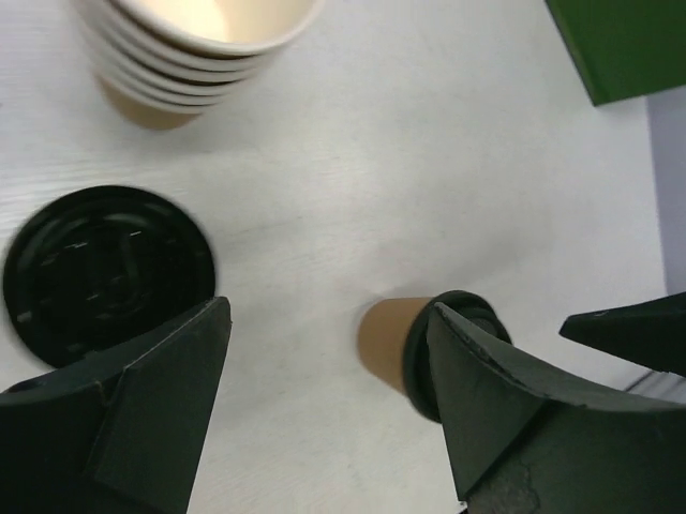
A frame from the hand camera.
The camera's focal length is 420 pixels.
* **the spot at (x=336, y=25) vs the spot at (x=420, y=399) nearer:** spot at (x=420, y=399)
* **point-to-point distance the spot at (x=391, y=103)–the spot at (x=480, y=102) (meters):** 0.112
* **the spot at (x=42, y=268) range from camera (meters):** 0.172
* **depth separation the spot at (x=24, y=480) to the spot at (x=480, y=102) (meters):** 0.360
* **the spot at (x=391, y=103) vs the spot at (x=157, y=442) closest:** spot at (x=157, y=442)
